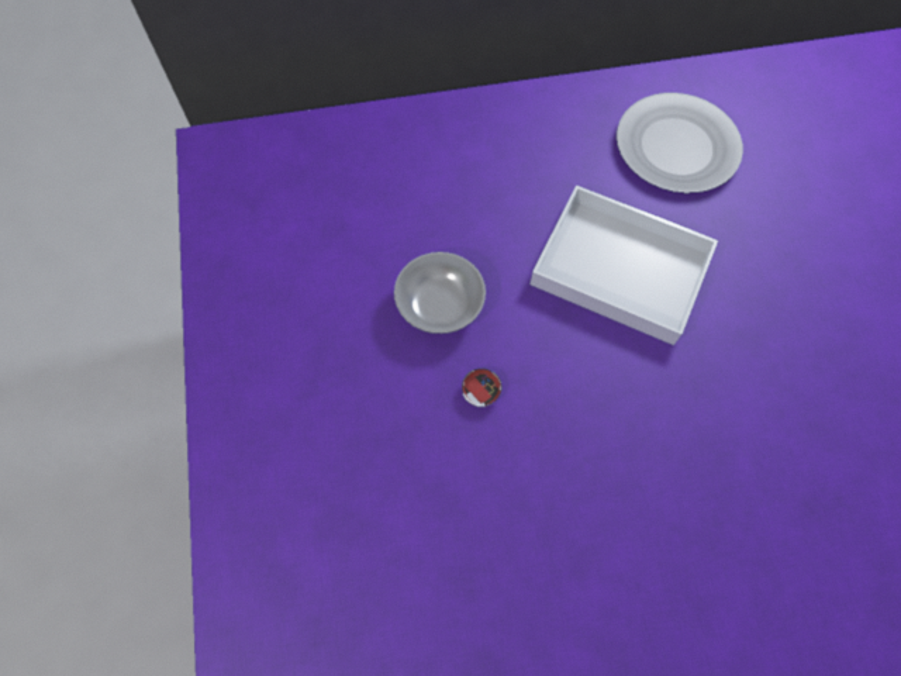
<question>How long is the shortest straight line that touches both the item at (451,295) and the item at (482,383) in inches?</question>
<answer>2.3 inches</answer>
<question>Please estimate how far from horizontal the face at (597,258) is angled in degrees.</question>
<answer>0 degrees</answer>
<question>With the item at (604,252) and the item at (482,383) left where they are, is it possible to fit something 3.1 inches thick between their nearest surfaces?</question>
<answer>yes</answer>
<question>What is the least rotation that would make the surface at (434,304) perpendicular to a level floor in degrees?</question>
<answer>90 degrees</answer>
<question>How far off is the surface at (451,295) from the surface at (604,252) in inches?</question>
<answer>9.5 inches</answer>
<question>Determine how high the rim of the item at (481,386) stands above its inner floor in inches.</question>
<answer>0.5 inches</answer>
